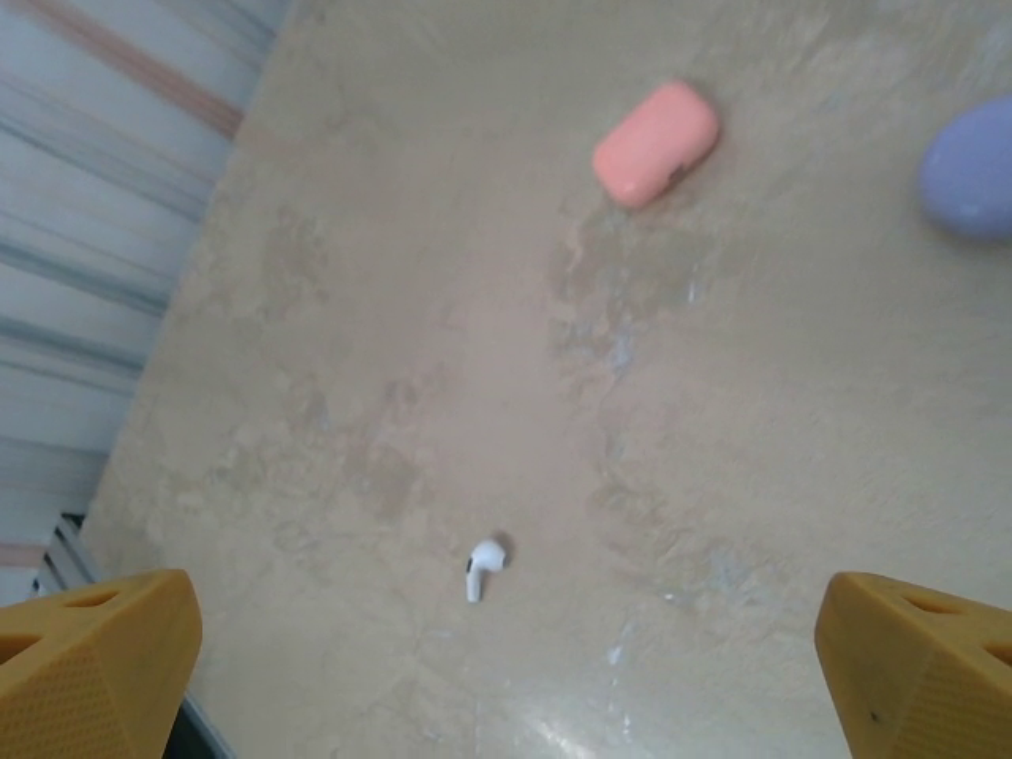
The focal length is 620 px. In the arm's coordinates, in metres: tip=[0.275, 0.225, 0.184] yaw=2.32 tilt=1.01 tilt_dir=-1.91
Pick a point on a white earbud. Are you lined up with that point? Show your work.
White earbud: at (490, 554)
Where the gripper would land if it went straight down: (795, 613)
Offset right in the picture ~ -0.132 m
Offset up in the picture ~ 0.027 m
Picture right, in the arm's axes = (cos(yaw), sin(yaw)) = (cos(2.32), sin(2.32)) = (-0.681, 0.732)
Picture up, in the arm's axes = (-sin(yaw), cos(yaw)) = (-0.732, -0.681)
Move = offset right * picture right + offset up * picture up = -0.132 * (-0.681, 0.732) + 0.027 * (-0.732, -0.681) = (0.070, -0.115) m
Goal = tip + move = (0.275, 0.225) + (0.070, -0.115) = (0.345, 0.110) m
Length of the move = sqrt(0.070**2 + (-0.115)**2) = 0.135 m
Lined up (within 0.02 m)? 0.135 >= 0.02, so no
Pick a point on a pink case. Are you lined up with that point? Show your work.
Pink case: at (672, 127)
Where the gripper would land if it went straight down: (795, 613)
Offset right in the picture ~ -0.015 m
Offset up in the picture ~ 0.212 m
Picture right, in the arm's axes = (cos(yaw), sin(yaw)) = (cos(2.32), sin(2.32)) = (-0.681, 0.732)
Picture up, in the arm's axes = (-sin(yaw), cos(yaw)) = (-0.732, -0.681)
Move = offset right * picture right + offset up * picture up = -0.015 * (-0.681, 0.732) + 0.212 * (-0.732, -0.681) = (-0.145, -0.155) m
Goal = tip + move = (0.275, 0.225) + (-0.145, -0.155) = (0.130, 0.070) m
Length of the move = sqrt((-0.145)**2 + (-0.155)**2) = 0.212 m
Lined up (within 0.02 m)? 0.212 >= 0.02, so no
